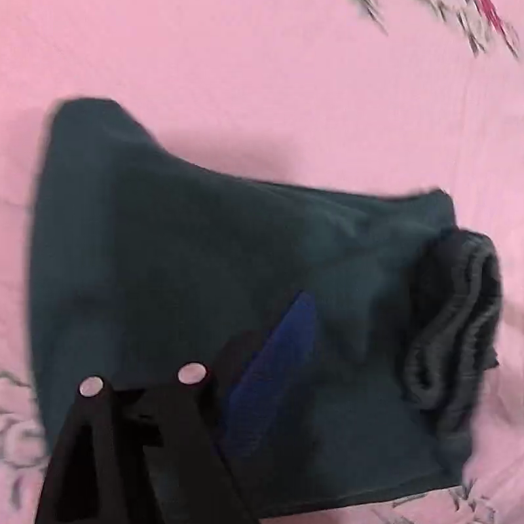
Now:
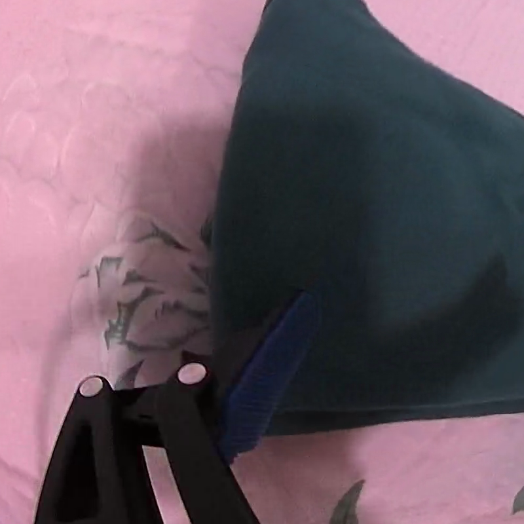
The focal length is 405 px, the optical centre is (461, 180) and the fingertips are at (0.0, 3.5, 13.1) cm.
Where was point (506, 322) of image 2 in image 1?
[314, 430]
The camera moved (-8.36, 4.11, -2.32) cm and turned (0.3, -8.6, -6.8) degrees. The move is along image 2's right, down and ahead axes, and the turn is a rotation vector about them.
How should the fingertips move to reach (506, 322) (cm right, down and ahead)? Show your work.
Match in image 1: (314, 430)
Lens distortion: too large to triangulate
Depth by eye ≈ 17.9 cm
Right of the camera ≈ 2.1 cm
Down from the camera ≈ 6.6 cm
Offset = (right, down, depth) − fingertips = (2.1, 6.6, 17.9) − (0.0, 3.5, 13.1) = (2.1, 3.1, 4.8) cm
Between the fingers? no
